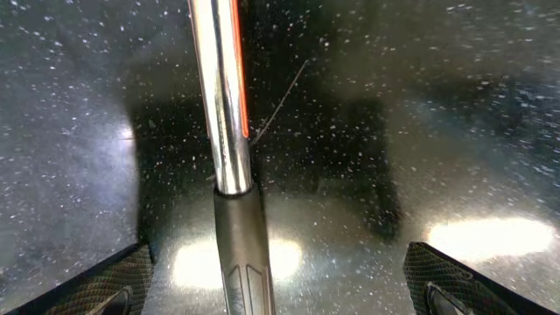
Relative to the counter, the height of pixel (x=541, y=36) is 0mm.
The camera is 81mm above the counter.
